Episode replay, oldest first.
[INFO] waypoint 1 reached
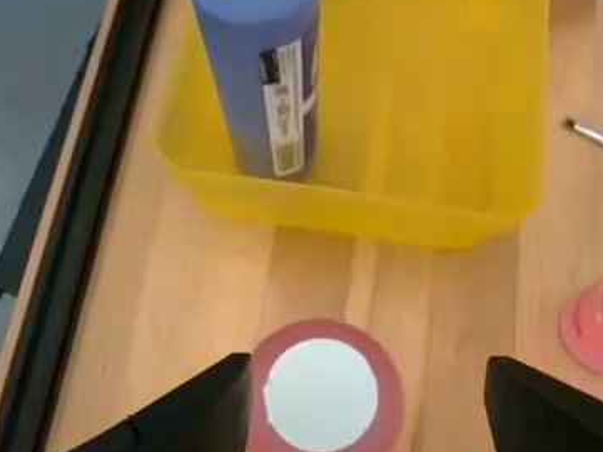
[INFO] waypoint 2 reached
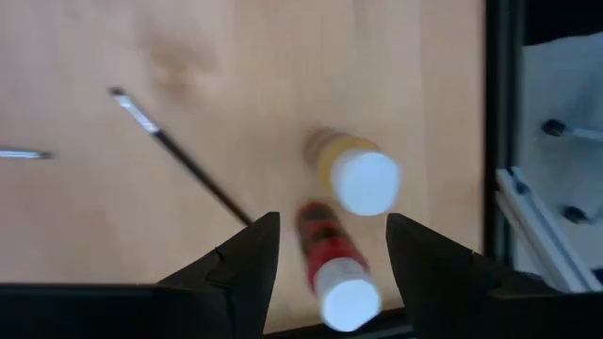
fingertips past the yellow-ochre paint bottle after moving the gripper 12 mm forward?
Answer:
Nope.
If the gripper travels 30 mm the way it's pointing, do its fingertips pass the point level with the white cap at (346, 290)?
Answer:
Yep.
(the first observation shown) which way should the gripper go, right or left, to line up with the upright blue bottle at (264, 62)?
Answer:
Left.
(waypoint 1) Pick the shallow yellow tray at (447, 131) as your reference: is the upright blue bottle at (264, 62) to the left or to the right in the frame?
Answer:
Left.
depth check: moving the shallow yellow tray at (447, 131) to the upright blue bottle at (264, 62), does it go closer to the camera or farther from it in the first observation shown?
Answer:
Closer.
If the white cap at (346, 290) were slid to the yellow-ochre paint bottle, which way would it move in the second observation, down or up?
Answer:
Up.
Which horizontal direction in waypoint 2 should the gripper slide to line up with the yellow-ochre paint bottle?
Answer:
Right.
